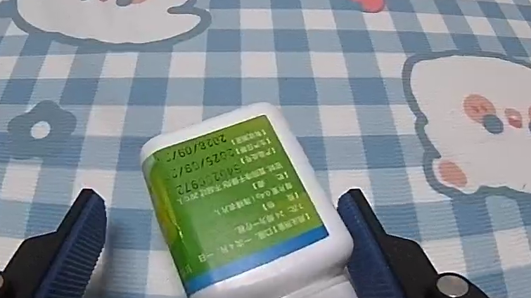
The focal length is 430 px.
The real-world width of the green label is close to 3.4 cm.
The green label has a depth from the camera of 9.6 cm.
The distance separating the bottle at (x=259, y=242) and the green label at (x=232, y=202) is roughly 1.1 cm.
